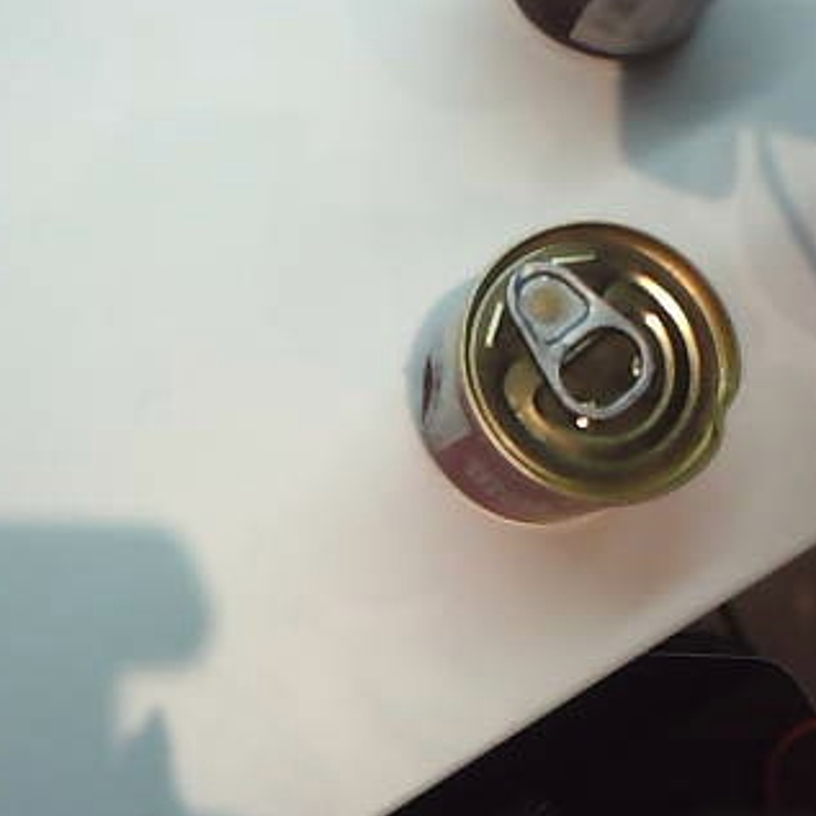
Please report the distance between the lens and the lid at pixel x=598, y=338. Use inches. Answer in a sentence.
Measured from the camera, the lid at pixel x=598, y=338 is 8.6 in away.

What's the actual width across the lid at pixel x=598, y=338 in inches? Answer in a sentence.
The width across the lid at pixel x=598, y=338 works out to 2.0 in.

